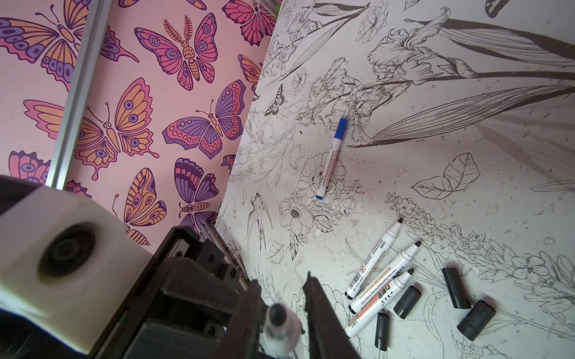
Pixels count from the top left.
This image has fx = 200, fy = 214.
- If objects are stored in an array ordered by image column, with index 0 at the left, which gets the last index: the black cap @ (x=482, y=313) or the blue cap @ (x=342, y=125)?
= the black cap
- Cutting the photo along a vertical line between the blue cap @ (x=342, y=125) and the black cap @ (x=482, y=313), which half, left or right, would the blue cap @ (x=342, y=125) end up in?
= left
